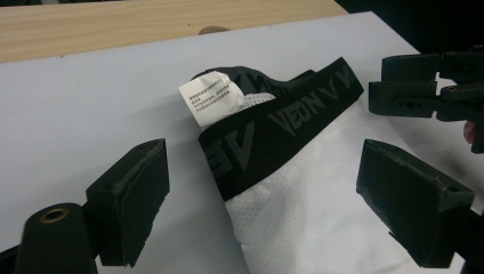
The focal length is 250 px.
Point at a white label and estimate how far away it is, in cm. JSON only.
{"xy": [212, 94], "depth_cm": 13.9}
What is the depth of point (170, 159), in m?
0.157
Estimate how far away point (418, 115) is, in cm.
16.8
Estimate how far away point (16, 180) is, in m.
0.129
